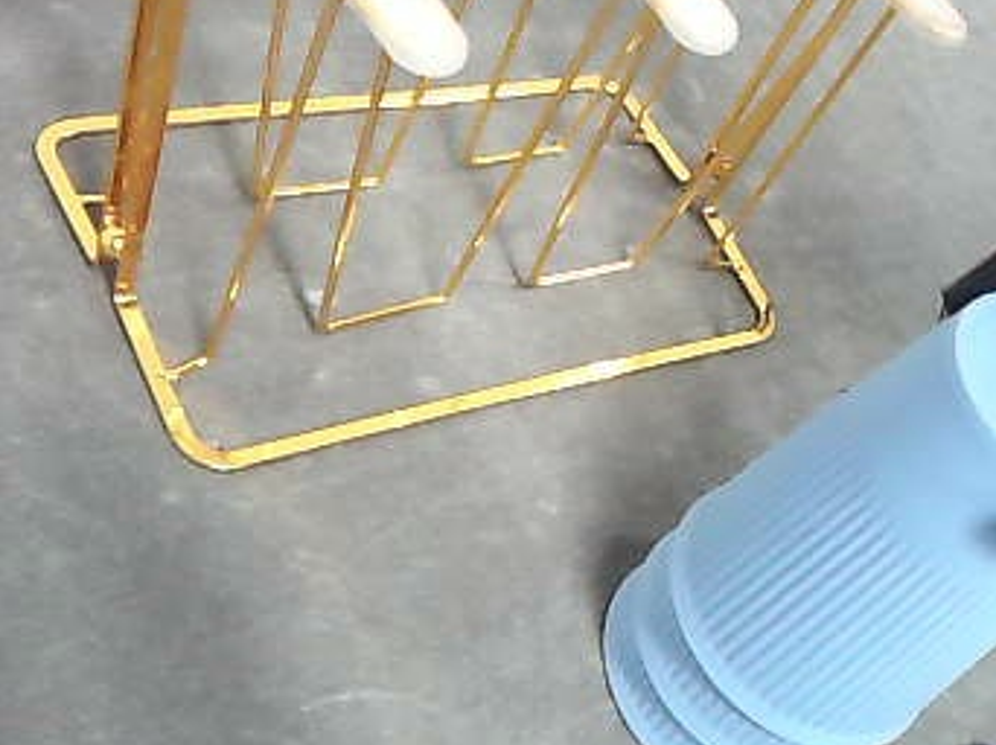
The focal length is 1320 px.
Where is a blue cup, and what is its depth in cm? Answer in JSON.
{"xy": [819, 598], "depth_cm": 30.9}
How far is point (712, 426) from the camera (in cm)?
45.5
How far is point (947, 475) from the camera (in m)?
0.276
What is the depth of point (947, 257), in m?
0.560
